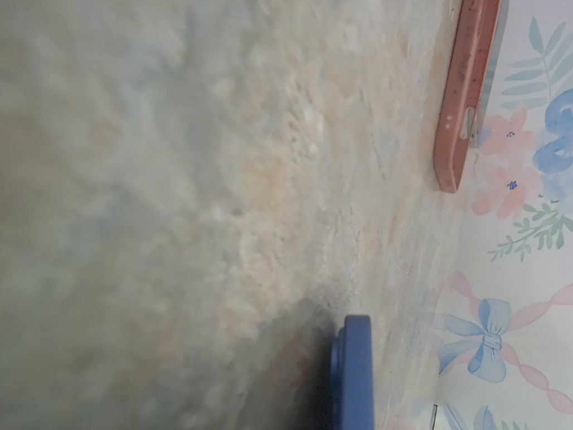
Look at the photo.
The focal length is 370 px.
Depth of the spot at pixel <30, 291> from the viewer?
Approx. 3.9 cm
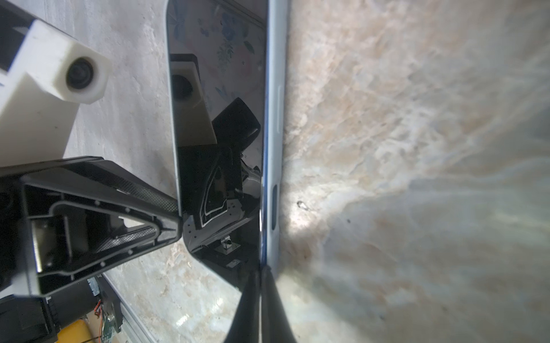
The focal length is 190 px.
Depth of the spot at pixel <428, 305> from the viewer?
Approx. 6.6 cm
